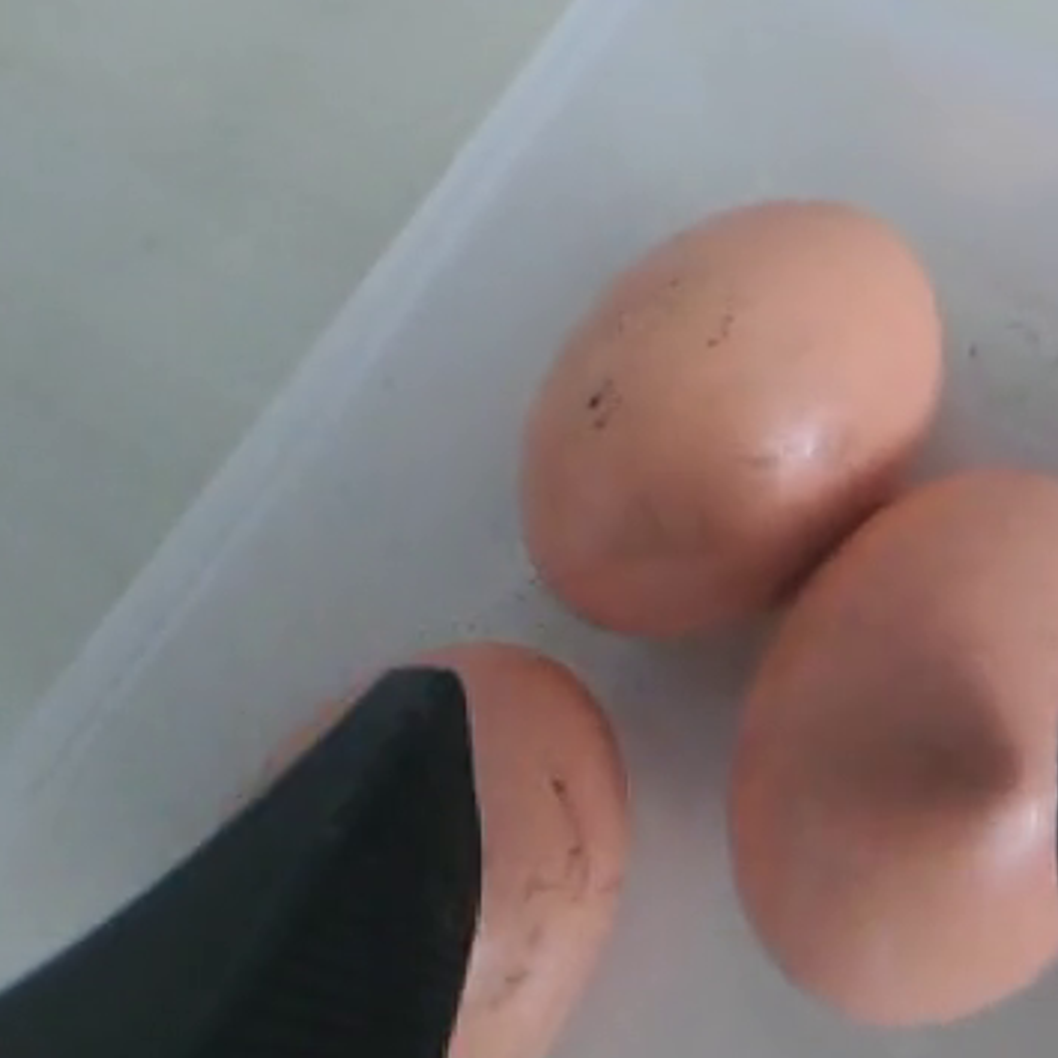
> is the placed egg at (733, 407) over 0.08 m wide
No.
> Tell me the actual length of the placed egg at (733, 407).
Approx. 0.055 m.
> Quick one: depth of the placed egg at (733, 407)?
Approx. 0.154 m.
